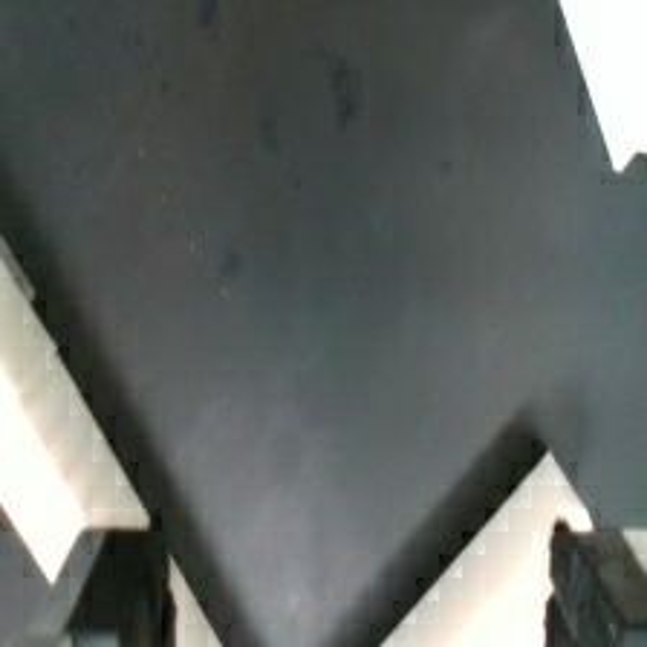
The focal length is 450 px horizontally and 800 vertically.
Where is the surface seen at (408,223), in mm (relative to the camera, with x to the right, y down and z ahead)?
(33, -22, 188)

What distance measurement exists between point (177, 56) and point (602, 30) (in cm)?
16.1

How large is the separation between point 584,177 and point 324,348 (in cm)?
11.4

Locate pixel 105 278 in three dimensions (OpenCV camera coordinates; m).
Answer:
(-0.090, -0.009, 0.186)

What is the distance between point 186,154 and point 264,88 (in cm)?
3.4

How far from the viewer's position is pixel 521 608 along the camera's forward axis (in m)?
0.185

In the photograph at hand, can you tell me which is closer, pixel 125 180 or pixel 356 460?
pixel 125 180

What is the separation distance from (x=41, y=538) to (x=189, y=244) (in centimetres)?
8.2

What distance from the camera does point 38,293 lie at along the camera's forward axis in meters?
0.186

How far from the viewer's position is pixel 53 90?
173mm

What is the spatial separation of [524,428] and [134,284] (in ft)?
0.562

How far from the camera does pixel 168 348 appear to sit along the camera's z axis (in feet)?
0.629

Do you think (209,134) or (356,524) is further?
(356,524)

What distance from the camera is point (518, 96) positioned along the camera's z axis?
18.1 cm

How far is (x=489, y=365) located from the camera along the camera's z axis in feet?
0.654

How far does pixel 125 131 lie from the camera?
0.580ft

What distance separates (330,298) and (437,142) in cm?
5.6

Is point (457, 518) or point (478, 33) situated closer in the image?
point (478, 33)

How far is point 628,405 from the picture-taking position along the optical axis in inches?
8.07

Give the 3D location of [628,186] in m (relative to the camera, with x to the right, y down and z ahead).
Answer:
(0.124, -0.031, 0.189)

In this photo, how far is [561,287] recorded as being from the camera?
195 mm
